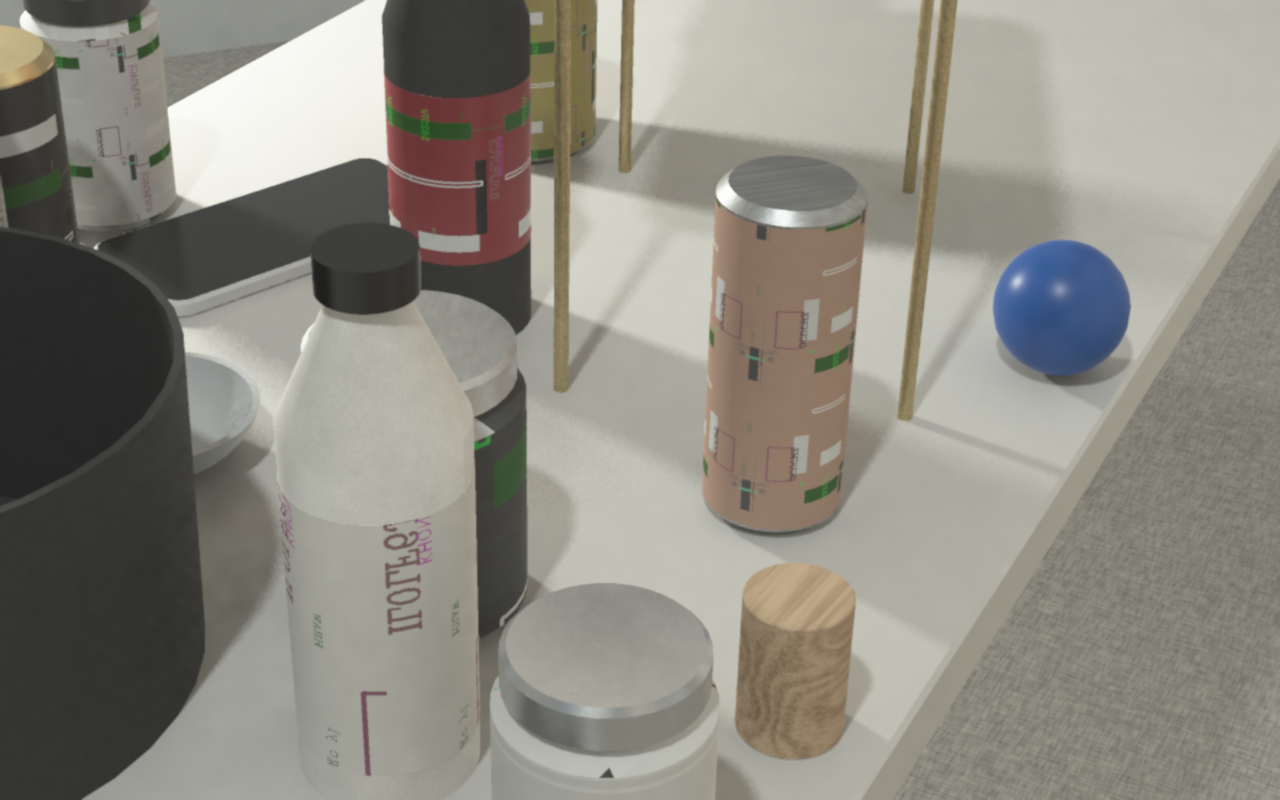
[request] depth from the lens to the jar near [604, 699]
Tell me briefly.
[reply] I'd say 542 mm.
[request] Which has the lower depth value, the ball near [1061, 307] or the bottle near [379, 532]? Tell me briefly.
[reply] The bottle, it seems.
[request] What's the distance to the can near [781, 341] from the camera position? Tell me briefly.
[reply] 728 mm, roughly.
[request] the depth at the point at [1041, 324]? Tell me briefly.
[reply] Maybe 849 mm.
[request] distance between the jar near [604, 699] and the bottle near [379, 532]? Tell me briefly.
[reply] approx 89 mm
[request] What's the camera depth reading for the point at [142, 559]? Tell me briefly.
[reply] Approximately 633 mm.
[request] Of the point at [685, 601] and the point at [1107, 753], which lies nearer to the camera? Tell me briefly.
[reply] That would be the point at [685, 601].
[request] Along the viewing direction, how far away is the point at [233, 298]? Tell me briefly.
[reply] Maybe 917 mm.
